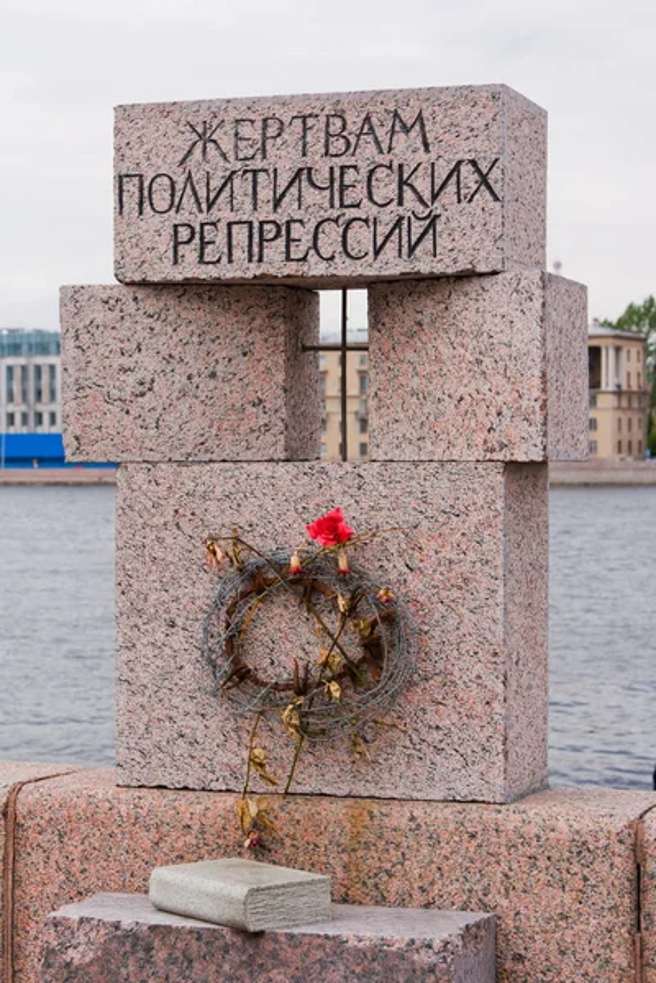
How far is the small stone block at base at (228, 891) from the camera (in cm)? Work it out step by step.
Endpoints: (149, 876), (330, 914)
True span ≈ 37.6 cm
Span in pixels = √((330 - 149)² + (914 - 876)²) = 185 px
Focal length ≈ 2140 px
Distance from the camera = focal length · true span / span in pixels = 2140 · 37.6 / 185 = 434.9 cm
